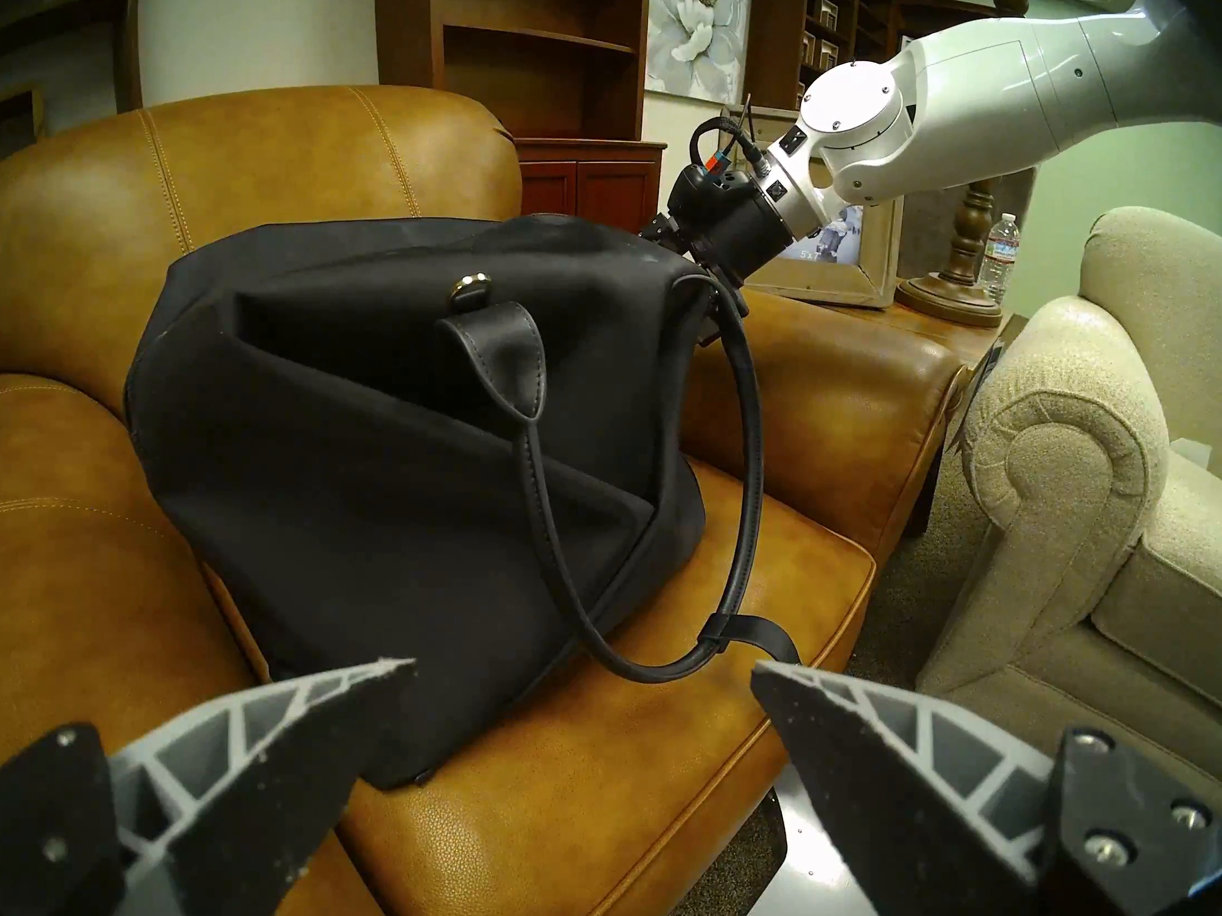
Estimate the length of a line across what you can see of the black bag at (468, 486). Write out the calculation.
True size: about 30.2 cm
Edge pixels: (386, 220), (531, 687)
Apparent size = sqrt((531 - 386)^2 + (687 - 220)^2) = 489 px
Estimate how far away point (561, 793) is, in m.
0.329
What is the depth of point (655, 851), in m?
0.324
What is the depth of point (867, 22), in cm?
282.9
